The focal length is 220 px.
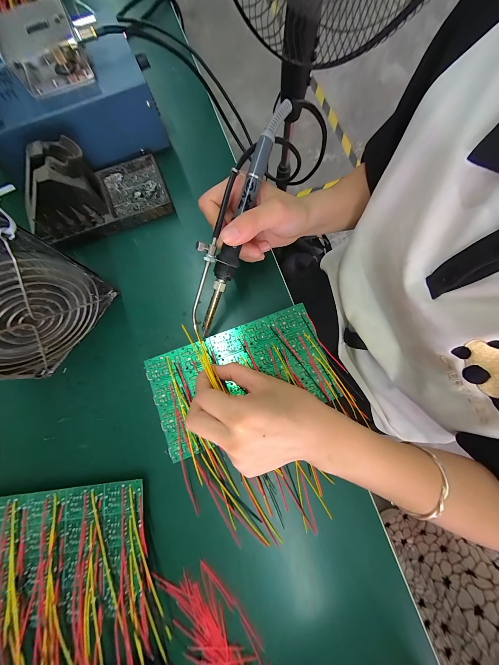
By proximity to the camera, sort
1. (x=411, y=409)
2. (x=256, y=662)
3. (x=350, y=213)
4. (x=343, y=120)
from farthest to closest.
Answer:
(x=343, y=120) > (x=411, y=409) > (x=350, y=213) > (x=256, y=662)

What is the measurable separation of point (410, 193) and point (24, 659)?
0.523 metres

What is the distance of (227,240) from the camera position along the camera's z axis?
184 mm

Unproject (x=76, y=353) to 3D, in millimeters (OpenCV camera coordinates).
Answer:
(-190, 23, 237)

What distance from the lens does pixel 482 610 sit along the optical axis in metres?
0.383

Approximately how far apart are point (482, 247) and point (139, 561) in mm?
376

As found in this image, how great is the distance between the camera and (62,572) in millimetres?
188

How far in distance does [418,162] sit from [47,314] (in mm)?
357

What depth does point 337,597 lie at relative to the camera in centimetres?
24.3

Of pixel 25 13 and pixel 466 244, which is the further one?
pixel 25 13

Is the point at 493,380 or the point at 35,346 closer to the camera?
the point at 493,380

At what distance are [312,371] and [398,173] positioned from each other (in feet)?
0.712

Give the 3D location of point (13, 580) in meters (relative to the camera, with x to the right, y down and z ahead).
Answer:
(-0.203, 0.213, 0.186)

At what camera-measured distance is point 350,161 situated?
1208 mm

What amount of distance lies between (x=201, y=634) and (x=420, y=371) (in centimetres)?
32.8

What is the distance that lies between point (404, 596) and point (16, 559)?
39.3 cm

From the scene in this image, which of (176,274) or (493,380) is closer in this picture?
(493,380)

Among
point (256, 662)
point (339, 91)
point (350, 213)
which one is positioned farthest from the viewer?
point (339, 91)

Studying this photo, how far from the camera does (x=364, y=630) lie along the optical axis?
22.0 cm

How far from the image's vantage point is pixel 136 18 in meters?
0.310

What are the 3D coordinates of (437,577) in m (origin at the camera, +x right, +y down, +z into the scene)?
(0.392, 0.511, 0.452)

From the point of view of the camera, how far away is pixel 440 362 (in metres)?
0.214

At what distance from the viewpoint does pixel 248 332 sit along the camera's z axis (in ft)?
0.744
